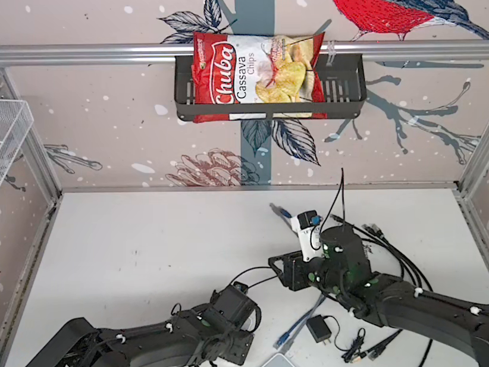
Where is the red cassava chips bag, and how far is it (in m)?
(227, 67), 0.907 m
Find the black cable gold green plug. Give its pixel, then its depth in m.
(368, 228), 1.142 m
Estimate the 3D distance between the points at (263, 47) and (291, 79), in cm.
8.5
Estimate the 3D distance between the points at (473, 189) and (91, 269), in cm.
109.0
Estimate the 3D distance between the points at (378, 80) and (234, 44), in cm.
38.8
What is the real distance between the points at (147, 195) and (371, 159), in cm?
66.0
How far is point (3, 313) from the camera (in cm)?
103.9
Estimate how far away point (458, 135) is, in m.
1.174
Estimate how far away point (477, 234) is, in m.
1.176
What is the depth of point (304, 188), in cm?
128.5
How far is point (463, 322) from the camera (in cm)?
52.8
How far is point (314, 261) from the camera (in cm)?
80.9
